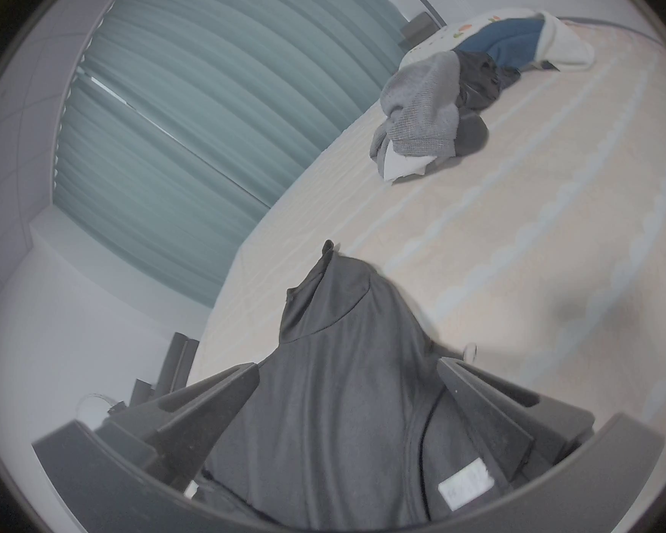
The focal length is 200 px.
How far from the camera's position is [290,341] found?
0.26 m

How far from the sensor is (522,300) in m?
0.10

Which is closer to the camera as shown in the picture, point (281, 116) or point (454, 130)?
point (454, 130)

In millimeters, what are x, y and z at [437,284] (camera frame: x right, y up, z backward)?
(92, -16, -160)

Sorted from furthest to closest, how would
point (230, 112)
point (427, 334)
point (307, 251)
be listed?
point (230, 112)
point (307, 251)
point (427, 334)

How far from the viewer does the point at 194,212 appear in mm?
1543

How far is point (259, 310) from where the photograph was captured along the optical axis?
440mm

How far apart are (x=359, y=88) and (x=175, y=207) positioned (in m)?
1.80

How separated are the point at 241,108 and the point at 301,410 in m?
1.62

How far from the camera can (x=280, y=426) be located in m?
0.20

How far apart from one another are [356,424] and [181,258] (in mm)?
2430

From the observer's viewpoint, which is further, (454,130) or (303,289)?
(303,289)

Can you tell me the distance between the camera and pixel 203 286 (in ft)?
7.16

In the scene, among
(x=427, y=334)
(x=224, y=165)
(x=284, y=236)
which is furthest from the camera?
(x=224, y=165)

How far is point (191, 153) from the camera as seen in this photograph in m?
1.21

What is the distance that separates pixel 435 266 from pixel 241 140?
61.80 inches

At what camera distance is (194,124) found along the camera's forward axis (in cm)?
106.4

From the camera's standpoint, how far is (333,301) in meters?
0.24

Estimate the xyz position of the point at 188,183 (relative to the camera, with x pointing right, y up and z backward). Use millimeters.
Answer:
(-1214, 691, -1361)

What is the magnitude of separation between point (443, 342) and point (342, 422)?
0.367 ft

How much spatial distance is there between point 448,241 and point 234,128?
1.58 m

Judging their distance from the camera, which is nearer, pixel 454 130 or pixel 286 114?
pixel 454 130

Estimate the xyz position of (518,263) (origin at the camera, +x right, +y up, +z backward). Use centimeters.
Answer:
(14.0, 0.2, -11.2)
